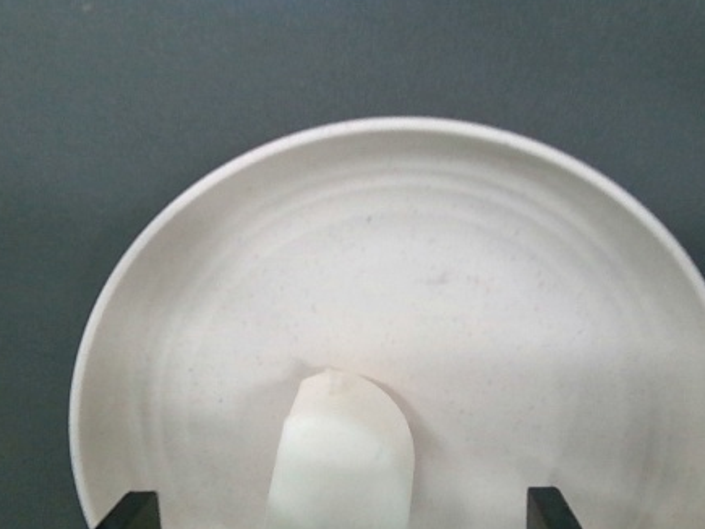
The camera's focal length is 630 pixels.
* **estimated depth of the surface at x=185, y=315:** 196 millimetres.
* **the surface at x=247, y=322 camera depth:** 201 millimetres.
* **the off-white bun @ x=341, y=489 depth from viewpoint:** 185 millimetres.
* **the surface at x=42, y=23 depth value:** 194 millimetres.
* **the round cream plate @ x=430, y=270 distance to camera:** 195 millimetres.
